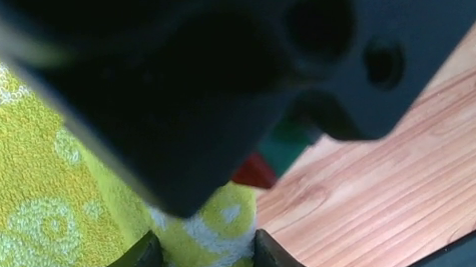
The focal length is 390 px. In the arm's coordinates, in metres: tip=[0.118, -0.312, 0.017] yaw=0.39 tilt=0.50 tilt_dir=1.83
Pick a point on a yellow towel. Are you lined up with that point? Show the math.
Yellow towel: pixel (1, 213)
Spot straight below the gripper: (207, 242)
Error right in the image ~ -0.071 m
Error up in the image ~ 0.016 m
Image right, in the arm's axes = (cos(yaw), sin(yaw)) = (cos(0.39), sin(0.39)) = (0.925, 0.380)
Image up, in the arm's axes = (-sin(yaw), cos(yaw)) = (-0.380, 0.925)
Move = error right * image right + error up * image up = -0.071 * (0.925, 0.380) + 0.016 * (-0.380, 0.925) = (-0.072, -0.012) m
New position = tip + move = (0.118, -0.312) + (-0.072, -0.012) = (0.046, -0.324) m
Distance to move = sqrt((-0.072)**2 + (-0.012)**2) = 0.073 m
Lined up (within 0.02 m)? 0.073 >= 0.02, so no
